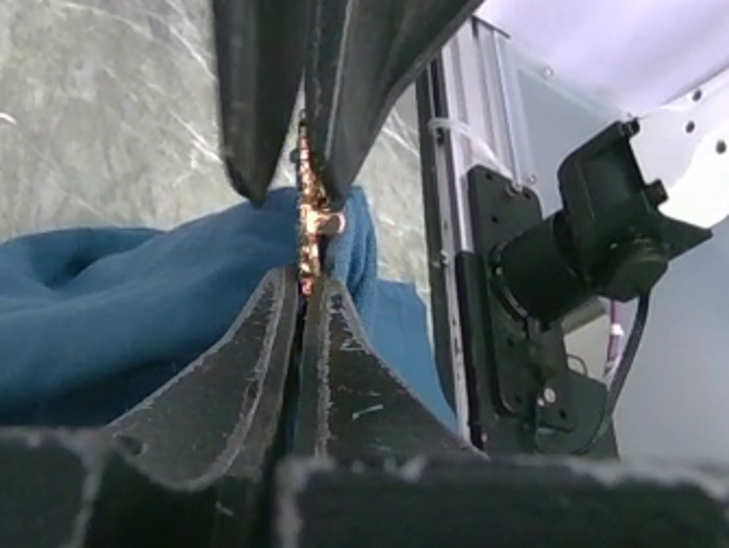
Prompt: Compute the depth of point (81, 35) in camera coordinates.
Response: 48 cm

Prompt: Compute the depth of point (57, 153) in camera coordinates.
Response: 43 cm

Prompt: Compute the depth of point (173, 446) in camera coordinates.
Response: 8 cm

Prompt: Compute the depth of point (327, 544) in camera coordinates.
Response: 3 cm

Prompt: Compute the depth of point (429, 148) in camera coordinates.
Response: 64 cm

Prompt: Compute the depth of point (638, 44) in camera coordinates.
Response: 80 cm

